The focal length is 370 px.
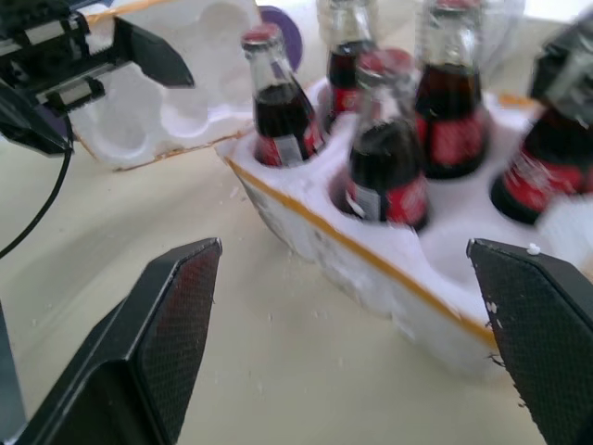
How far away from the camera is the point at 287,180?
0.266 m

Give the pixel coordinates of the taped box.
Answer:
[158, 103]

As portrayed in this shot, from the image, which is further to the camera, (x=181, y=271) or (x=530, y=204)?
(x=530, y=204)

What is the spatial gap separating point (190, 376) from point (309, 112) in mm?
247

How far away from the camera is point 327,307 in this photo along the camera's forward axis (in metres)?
0.297

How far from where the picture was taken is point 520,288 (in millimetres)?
77

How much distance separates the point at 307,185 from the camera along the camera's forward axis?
255mm

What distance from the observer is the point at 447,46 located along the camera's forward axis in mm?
230

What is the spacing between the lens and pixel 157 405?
0.060 metres

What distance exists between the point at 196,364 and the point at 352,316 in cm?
22.3

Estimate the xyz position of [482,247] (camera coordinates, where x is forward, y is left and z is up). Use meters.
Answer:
(0.094, -0.049, -0.007)

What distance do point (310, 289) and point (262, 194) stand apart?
0.297 feet

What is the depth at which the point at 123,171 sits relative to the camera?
48.6 centimetres

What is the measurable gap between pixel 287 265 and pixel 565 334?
10.76 inches

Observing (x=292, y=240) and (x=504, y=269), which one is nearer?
(x=504, y=269)

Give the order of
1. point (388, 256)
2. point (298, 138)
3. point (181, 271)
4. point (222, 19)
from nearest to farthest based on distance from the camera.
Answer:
point (181, 271), point (388, 256), point (298, 138), point (222, 19)

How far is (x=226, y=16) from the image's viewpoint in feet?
1.326

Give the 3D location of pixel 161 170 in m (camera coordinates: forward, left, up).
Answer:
(0.469, 0.169, 0.066)
